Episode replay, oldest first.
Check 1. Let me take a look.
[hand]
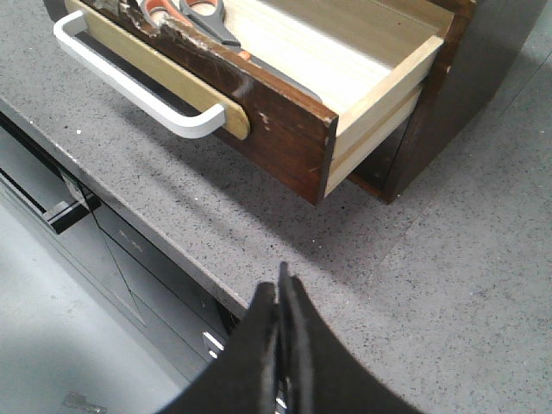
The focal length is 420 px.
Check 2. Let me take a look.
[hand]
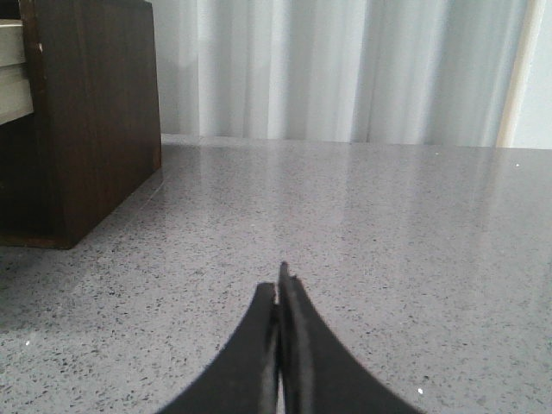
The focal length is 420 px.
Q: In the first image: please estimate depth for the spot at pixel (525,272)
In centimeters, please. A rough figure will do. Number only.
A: 39
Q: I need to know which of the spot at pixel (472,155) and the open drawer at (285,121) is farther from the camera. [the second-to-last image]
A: spot at pixel (472,155)
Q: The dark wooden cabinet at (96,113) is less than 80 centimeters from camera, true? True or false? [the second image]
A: true
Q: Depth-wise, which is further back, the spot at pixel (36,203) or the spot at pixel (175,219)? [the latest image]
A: spot at pixel (175,219)
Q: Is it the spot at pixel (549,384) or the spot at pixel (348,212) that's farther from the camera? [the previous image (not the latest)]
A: spot at pixel (348,212)
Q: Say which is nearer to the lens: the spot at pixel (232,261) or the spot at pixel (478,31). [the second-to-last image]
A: spot at pixel (478,31)
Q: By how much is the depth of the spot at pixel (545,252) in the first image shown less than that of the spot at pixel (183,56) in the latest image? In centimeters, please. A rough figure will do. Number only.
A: 33
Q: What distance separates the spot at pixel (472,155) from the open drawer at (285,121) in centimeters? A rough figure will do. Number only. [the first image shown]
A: 31
